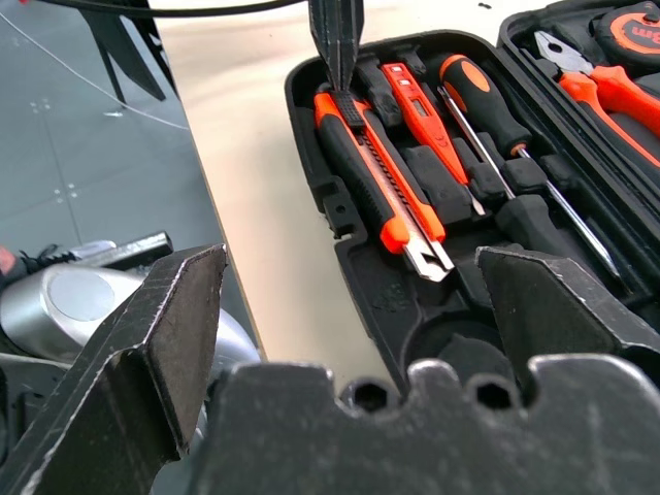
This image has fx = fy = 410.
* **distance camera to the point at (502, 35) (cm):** 26.7
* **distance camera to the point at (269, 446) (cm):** 4.4
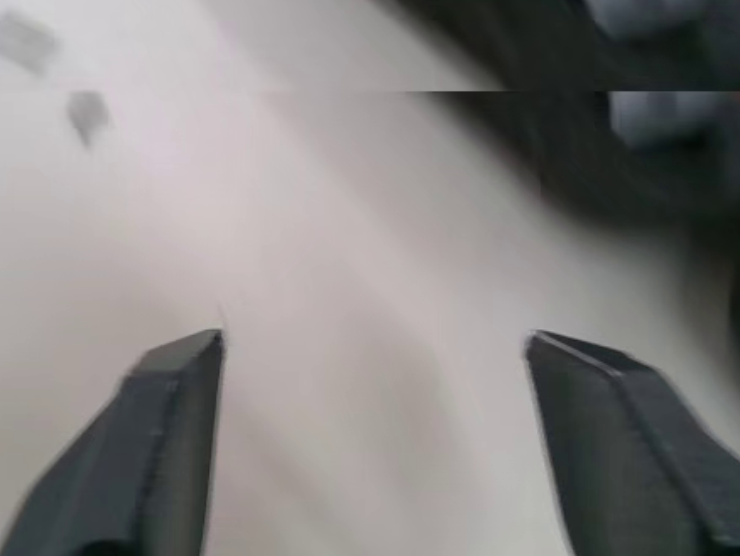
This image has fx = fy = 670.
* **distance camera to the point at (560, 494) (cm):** 9.2
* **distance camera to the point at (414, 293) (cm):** 13.4
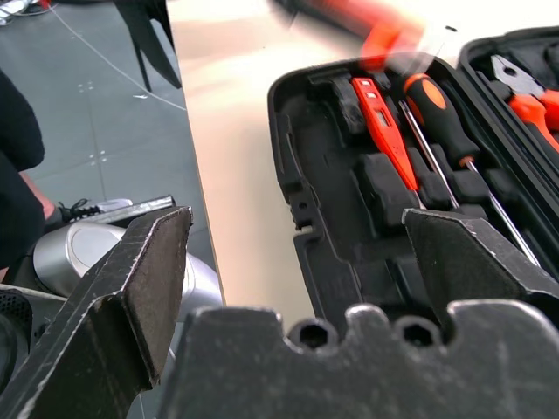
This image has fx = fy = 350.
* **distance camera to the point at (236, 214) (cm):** 23.0
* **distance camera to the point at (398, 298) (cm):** 17.5
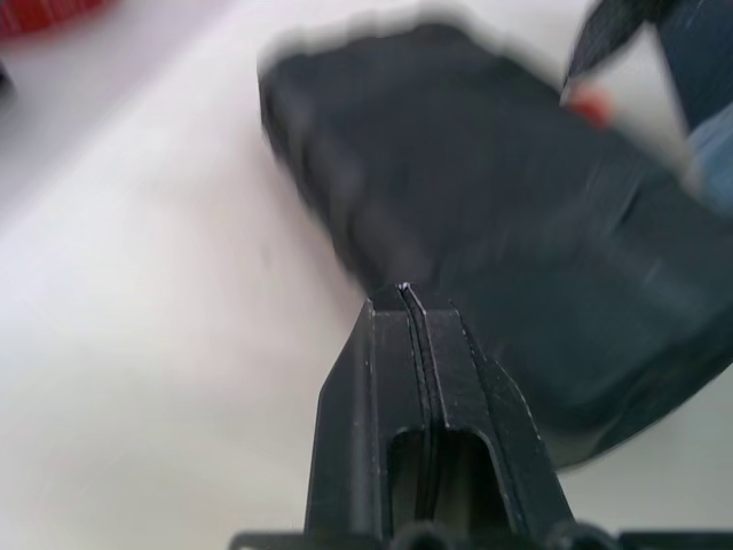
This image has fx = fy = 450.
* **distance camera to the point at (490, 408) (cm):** 6.0
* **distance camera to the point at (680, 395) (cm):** 14.6
